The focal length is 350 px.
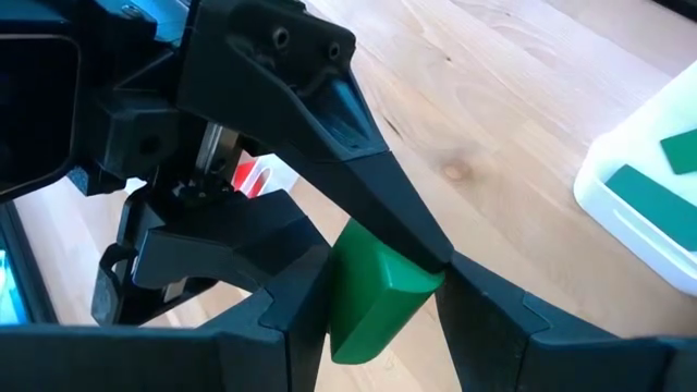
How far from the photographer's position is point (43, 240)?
1.663 ft

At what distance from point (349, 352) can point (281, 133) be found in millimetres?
62

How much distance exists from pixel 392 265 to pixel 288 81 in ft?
0.211

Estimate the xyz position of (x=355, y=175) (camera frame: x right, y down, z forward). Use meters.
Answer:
(0.001, -0.006, 0.092)

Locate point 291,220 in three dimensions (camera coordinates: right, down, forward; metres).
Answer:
(-0.024, 0.008, 0.144)

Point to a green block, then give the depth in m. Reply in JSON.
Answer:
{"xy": [370, 294], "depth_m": 0.089}

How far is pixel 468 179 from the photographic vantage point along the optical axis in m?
0.325

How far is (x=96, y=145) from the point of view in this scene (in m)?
0.110

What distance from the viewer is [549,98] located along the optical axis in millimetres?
316

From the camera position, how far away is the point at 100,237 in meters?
0.470

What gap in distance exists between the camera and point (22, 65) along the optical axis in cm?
8.8

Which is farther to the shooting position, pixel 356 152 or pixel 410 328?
pixel 410 328

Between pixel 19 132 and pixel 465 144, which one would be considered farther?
pixel 465 144

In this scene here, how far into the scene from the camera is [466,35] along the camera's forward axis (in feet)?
1.172

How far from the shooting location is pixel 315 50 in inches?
4.35

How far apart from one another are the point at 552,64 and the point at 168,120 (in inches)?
13.26

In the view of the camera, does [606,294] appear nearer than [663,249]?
No

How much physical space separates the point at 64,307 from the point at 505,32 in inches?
24.68
